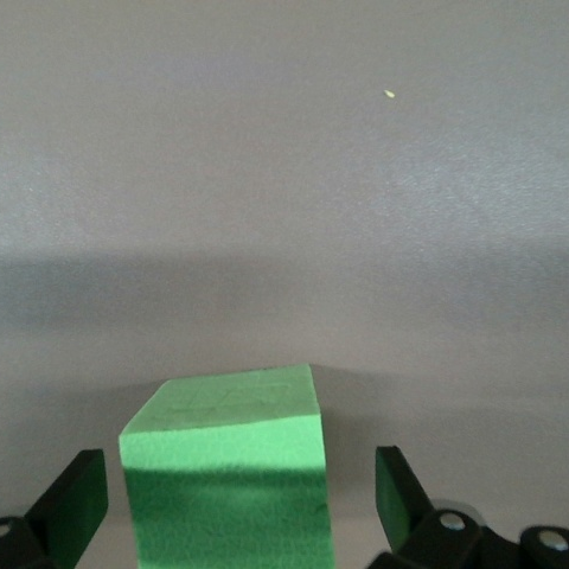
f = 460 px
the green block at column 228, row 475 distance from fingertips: 3.6 centimetres
